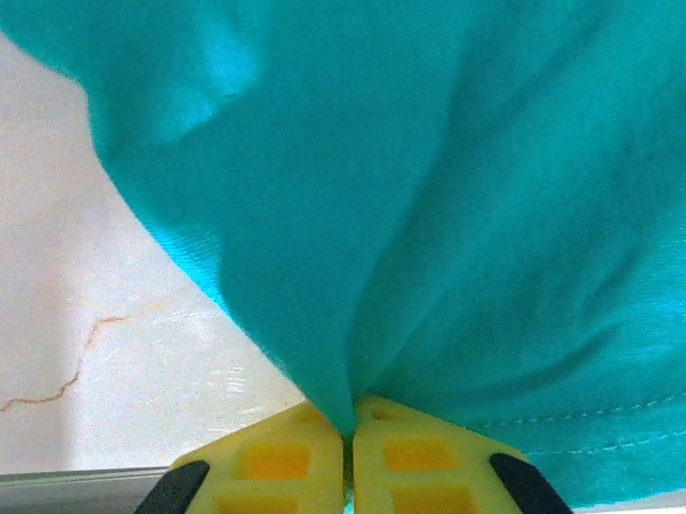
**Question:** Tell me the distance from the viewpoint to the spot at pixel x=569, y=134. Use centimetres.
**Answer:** 7.3

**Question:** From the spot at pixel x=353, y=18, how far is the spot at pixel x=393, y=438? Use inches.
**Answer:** 2.6

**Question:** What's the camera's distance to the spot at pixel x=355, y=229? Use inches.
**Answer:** 2.9

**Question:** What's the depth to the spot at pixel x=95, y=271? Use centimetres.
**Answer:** 7.3

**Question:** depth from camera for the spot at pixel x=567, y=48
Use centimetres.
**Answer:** 6.7

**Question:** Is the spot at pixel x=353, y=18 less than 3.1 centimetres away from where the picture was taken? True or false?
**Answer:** False

